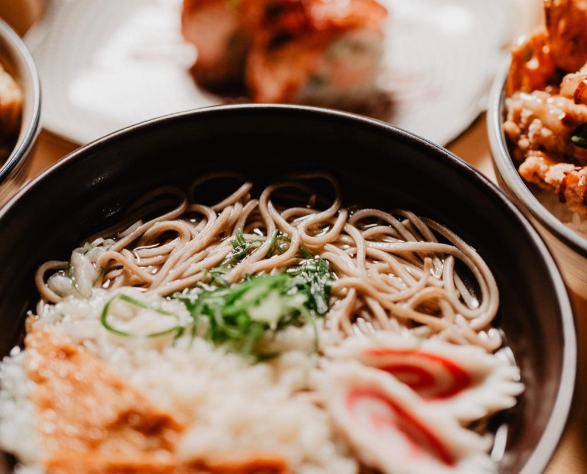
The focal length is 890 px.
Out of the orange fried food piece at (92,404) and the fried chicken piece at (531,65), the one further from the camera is the fried chicken piece.
